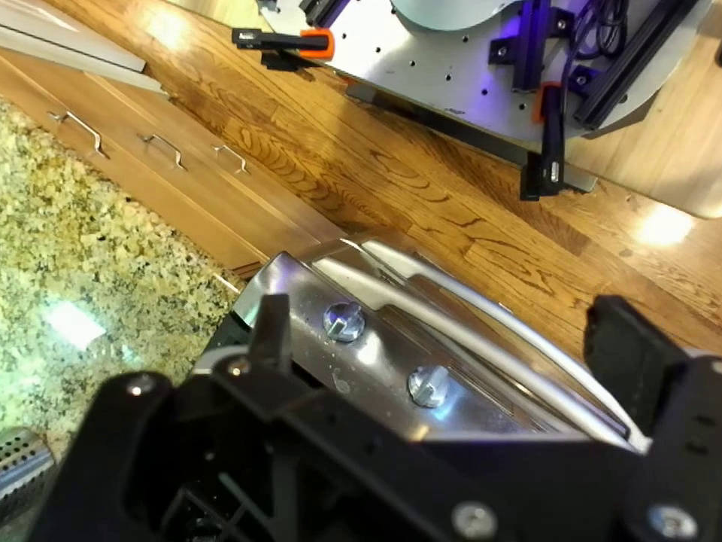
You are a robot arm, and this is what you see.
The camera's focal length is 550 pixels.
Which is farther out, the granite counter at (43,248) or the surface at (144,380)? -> granite counter at (43,248)
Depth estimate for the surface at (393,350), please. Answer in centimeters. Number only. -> 66.3
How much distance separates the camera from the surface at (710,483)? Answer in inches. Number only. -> 3.1
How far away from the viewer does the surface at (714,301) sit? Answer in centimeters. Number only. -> 141.9
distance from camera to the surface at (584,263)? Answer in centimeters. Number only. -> 146.5
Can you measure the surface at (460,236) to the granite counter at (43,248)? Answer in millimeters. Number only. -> 1048
